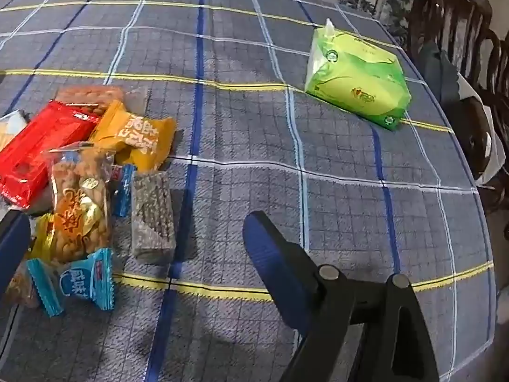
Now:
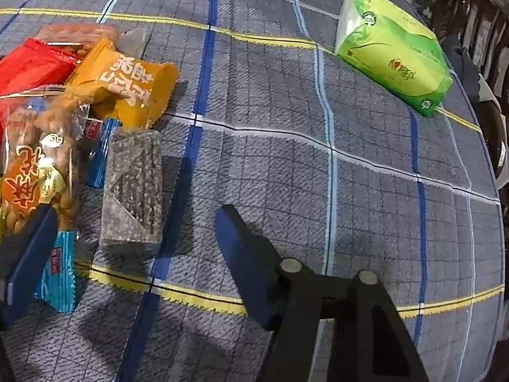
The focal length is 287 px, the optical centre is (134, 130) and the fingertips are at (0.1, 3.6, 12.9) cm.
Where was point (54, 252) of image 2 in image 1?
[97, 264]
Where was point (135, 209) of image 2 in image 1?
[155, 227]
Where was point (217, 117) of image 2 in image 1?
[208, 156]
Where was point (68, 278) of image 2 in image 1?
[108, 283]
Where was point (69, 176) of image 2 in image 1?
[104, 208]
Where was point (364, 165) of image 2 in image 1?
[331, 180]
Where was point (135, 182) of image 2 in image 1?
[153, 208]
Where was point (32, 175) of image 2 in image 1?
[77, 209]
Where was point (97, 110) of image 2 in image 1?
[117, 159]
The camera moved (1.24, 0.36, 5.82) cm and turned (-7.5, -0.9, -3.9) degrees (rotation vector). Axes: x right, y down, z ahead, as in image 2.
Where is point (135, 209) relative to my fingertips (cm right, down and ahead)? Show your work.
Same point in image 1: (155, 227)
Lens distortion: too large to triangulate
Estimated depth ≈ 12.4 cm
Right of the camera = (x - centre x) * depth / focal length = (135 - 134) * 12.4 / 287 = 0.0 cm
Down from the camera = (y - centre y) * depth / focal length = (209 - 130) * 12.4 / 287 = 3.4 cm
From the fingertips = (right, down, depth) - fingertips = (0.0, 3.4, 12.4) - (0.1, 3.6, 12.9) = (-0.1, -0.2, -0.5) cm
Between the fingers? yes
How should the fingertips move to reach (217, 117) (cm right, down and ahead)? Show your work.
Same point in image 1: (208, 156)
Lens distortion: small
Without the rotation = (208, 156) rotated by (7.5, 0.9, 3.9) degrees = (212, 124)
Shift in y = 124 - 117 = 7 px, too small to triangulate
Estimated depth ≈ 19.0 cm
Right of the camera = (x - centre x) * depth / focal length = (217 - 134) * 19.0 / 287 = 5.5 cm
Down from the camera = (y - centre y) * depth / focal length = (117 - 130) * 19.0 / 287 = -0.9 cm
From the fingertips = (right, down, depth) - fingertips = (5.5, -0.9, 19.0) - (0.1, 3.6, 12.9) = (5.4, -4.5, 6.1) cm
Between the fingers? no
